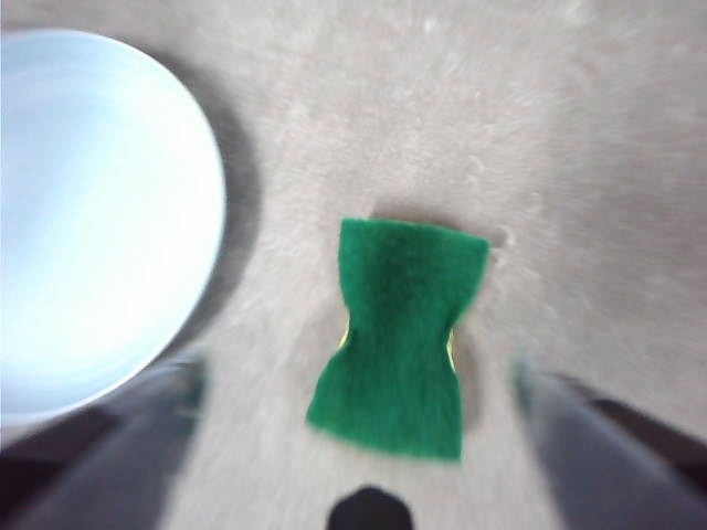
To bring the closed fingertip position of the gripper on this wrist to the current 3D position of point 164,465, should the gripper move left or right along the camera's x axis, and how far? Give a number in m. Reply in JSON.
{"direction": "left", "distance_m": 0.042}

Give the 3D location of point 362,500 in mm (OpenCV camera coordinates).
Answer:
(0, 113, 238)

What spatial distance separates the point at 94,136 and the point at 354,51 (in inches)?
6.02

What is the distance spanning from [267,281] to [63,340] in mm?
110

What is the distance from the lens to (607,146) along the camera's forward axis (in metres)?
0.26

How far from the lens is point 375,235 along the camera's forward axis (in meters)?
0.22

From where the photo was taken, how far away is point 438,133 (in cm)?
26.7

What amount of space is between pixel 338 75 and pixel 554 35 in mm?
118

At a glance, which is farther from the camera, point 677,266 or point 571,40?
point 571,40

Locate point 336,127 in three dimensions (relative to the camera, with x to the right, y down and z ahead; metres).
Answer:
(-0.014, -0.075, 0.274)

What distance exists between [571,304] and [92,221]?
9.99 inches

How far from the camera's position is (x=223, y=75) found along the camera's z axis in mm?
286

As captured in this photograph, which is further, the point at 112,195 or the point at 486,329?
the point at 112,195

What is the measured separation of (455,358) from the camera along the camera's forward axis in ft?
0.81

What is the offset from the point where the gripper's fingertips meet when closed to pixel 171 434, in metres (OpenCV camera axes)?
(-0.041, 0.011, -0.025)

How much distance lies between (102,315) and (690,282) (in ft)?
0.97

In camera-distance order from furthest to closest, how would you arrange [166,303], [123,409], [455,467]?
[166,303] > [455,467] > [123,409]

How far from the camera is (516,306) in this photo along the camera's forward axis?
0.809 ft

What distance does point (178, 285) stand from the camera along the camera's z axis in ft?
0.84

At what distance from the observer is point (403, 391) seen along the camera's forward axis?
8.28 inches

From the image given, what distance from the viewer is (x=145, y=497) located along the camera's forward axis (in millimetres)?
100

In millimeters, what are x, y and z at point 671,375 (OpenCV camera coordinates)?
(144, 53, 234)

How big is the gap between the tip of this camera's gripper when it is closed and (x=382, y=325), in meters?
0.09

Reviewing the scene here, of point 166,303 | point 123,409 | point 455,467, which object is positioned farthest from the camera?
point 166,303

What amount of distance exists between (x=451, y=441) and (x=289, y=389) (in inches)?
3.35

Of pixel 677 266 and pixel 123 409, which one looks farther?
pixel 677 266

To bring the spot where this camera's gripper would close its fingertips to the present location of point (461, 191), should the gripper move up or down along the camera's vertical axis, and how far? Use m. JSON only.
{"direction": "up", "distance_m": 0.064}
